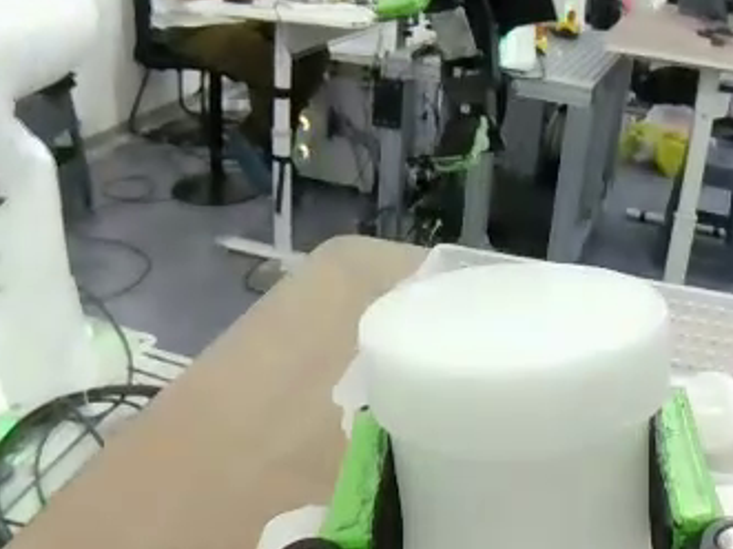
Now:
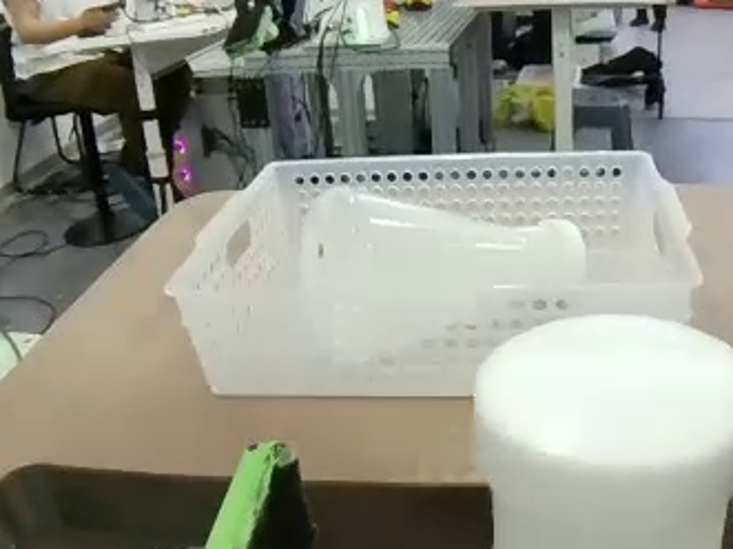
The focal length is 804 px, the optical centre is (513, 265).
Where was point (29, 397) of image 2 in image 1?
[161, 449]
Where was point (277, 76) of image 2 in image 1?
[417, 80]
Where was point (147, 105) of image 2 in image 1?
[282, 83]
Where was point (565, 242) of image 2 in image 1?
[729, 403]
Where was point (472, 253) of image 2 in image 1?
hidden
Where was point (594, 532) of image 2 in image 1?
out of view
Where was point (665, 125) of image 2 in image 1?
out of view
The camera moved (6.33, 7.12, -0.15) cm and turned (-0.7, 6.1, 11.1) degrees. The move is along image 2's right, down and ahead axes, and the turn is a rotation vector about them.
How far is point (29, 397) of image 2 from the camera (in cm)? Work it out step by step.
Same point in image 1: (161, 449)
Lens distortion: too large to triangulate
Estimated depth: about 44.0 cm
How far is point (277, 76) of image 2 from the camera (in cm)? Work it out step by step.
Same point in image 1: (417, 80)
Lens distortion: too large to triangulate
Estimated depth: about 216.6 cm
